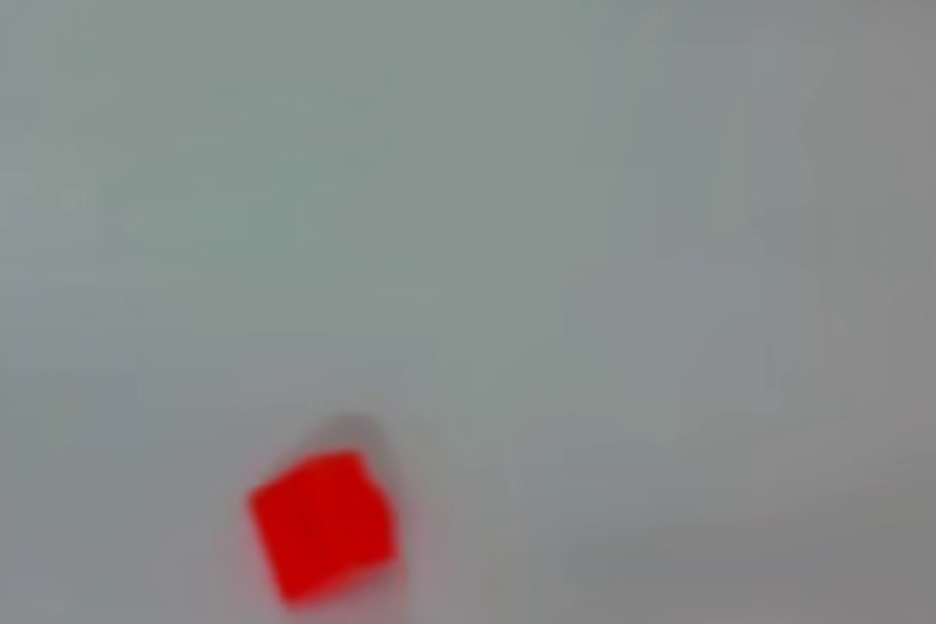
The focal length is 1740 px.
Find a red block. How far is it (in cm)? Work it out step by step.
Position in the image: (325, 515)
Opposite edges: (293, 466), (351, 582)
Apparent size = sqrt((351 - 293)^2 + (582 - 466)^2) = 130 px
Actual size ≈ 1.8 cm
Depth = focal length * actual size / apparent size = 1740 * 1.8 / 130 = 24.1 cm
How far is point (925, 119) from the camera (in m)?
0.266
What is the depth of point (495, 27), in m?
0.274
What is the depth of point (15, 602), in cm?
24.5
